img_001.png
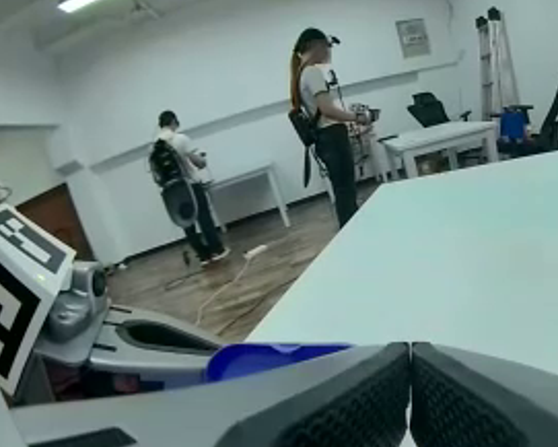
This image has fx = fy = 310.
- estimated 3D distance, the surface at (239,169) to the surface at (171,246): 1.48 m
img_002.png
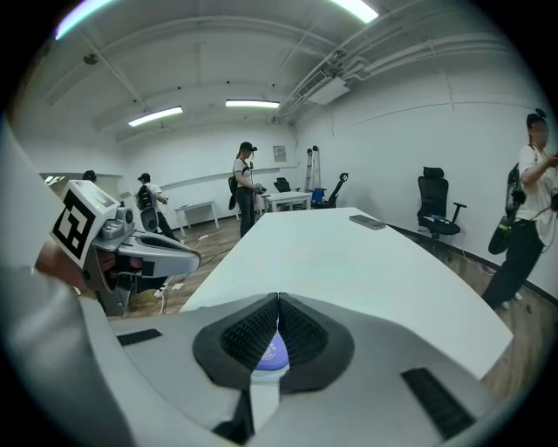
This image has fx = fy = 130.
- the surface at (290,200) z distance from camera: 1.74 m
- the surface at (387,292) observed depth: 0.20 m
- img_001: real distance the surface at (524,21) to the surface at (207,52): 3.99 m
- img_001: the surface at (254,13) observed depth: 3.85 m
